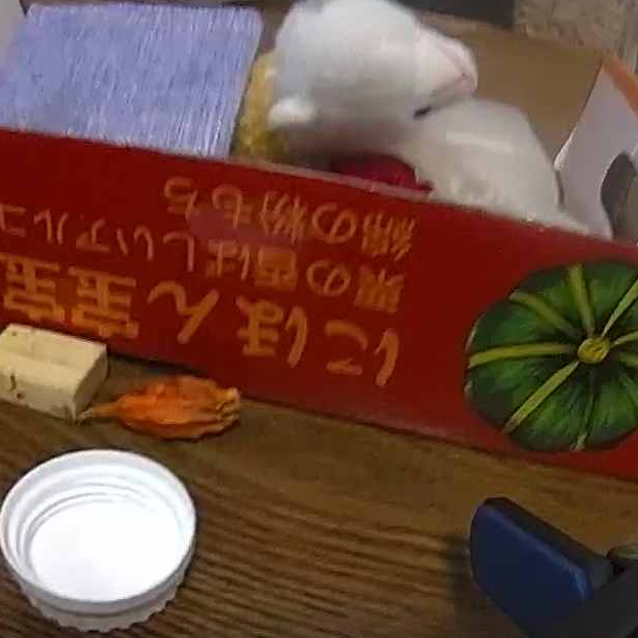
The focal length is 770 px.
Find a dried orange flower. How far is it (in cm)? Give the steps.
Pixel: (174, 405)
Edge pixels: (89, 408), (241, 408)
Apparent size = 241 - 89 = 152 px
Physical size: about 4.0 cm
Depth = focal length * physical size / apparent size = 770 * 4.0 / 152 = 20.3 cm
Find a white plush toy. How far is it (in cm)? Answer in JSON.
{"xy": [379, 69], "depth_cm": 21.2}
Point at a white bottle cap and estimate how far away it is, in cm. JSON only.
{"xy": [97, 538], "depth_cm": 15.4}
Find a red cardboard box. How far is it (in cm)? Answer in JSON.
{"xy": [184, 279], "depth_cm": 19.4}
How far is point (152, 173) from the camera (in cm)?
17.9
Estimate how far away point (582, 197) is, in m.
0.314
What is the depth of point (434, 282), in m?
0.175
